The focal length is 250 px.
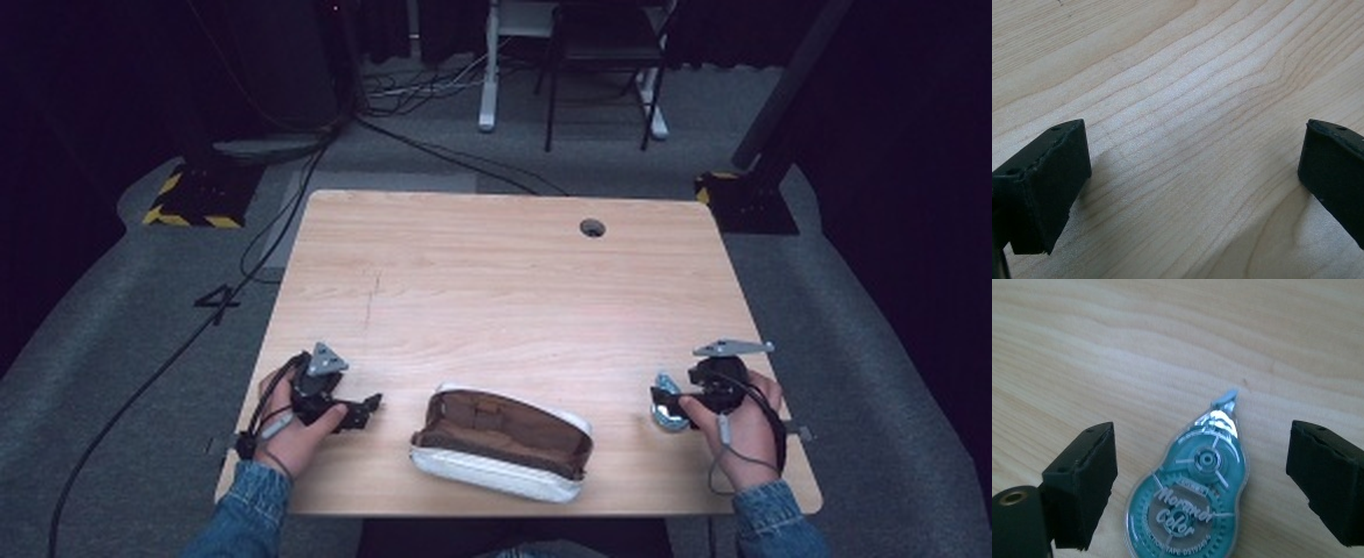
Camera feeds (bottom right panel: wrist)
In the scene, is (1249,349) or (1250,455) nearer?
(1250,455)

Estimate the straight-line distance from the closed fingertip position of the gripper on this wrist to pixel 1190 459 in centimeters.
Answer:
1.6

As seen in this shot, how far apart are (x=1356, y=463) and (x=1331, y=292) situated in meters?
0.151

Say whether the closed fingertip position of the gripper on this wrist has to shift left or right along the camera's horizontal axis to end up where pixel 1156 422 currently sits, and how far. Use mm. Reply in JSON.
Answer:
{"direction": "left", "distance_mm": 22}

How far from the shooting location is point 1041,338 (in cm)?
16.7

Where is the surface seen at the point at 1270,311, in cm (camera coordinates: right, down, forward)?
(6.1, -7.1, 16.4)

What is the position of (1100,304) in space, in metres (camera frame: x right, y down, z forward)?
(-0.054, -0.080, 0.175)

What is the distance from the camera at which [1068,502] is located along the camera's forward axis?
2.58 inches

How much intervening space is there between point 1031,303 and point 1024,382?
0.066 m

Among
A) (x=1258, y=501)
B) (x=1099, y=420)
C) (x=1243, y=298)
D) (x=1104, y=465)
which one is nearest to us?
(x=1104, y=465)

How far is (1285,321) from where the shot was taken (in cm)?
16.1

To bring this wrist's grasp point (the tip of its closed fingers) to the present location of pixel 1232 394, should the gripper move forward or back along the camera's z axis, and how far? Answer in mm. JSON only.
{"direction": "forward", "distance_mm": 27}

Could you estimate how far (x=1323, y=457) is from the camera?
7.6cm

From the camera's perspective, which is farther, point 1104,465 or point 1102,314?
point 1102,314

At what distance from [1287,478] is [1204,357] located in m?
0.083

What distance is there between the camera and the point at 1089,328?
0.552 feet

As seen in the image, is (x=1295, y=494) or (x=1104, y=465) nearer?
(x=1104, y=465)

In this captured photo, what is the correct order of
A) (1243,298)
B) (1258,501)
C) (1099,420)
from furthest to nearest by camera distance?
1. (1243,298)
2. (1099,420)
3. (1258,501)

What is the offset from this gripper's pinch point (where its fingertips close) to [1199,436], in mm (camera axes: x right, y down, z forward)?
(1, 2, 12)

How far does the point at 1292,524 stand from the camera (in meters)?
0.118

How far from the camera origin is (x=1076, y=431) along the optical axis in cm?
14.2

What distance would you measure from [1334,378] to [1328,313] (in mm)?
48

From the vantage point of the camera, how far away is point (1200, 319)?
165 millimetres

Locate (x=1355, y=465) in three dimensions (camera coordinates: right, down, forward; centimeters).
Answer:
(4.6, 1.2, 6.5)

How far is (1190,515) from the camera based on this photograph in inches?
4.28

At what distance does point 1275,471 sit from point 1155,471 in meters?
0.061

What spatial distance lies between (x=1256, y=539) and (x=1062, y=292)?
201 millimetres
